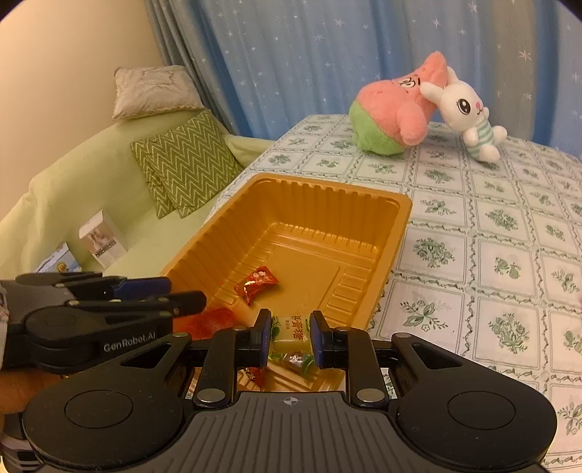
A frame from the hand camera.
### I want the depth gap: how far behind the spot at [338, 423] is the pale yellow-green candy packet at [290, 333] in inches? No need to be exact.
3

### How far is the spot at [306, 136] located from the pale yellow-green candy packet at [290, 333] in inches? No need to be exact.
22

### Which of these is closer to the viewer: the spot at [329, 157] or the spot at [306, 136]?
spot at [329, 157]

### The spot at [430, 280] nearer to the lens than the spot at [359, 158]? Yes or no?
yes

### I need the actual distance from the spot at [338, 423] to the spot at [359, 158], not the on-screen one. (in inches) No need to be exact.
19

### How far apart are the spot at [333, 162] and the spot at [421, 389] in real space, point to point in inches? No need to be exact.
19

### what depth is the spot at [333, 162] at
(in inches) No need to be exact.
19

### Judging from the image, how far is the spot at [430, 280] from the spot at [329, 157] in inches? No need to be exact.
13

